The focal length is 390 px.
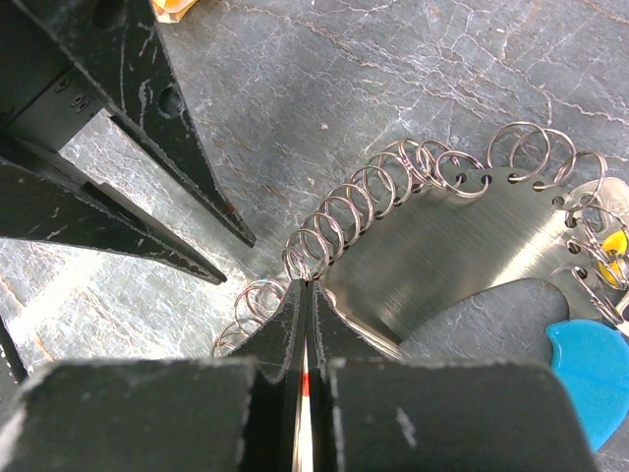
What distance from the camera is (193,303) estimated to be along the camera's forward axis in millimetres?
191

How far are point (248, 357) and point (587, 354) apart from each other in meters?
0.13

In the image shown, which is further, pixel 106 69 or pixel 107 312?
pixel 107 312

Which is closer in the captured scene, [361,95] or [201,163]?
[201,163]

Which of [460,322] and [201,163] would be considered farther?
[460,322]

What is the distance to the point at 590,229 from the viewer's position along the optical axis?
144 millimetres

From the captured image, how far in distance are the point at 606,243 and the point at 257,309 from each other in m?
0.14

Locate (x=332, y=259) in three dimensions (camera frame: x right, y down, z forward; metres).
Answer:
(0.009, 0.010, 0.170)

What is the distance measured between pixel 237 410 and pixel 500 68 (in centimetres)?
17.3

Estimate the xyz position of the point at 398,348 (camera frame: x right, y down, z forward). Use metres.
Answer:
(0.036, 0.047, 0.160)

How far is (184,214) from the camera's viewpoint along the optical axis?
19.6cm

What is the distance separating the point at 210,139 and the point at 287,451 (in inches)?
6.49

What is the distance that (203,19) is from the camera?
202 mm

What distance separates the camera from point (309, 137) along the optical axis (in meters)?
0.18

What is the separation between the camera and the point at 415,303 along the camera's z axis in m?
0.16

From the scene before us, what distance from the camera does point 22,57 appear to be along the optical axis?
8.4cm

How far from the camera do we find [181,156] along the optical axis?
116mm
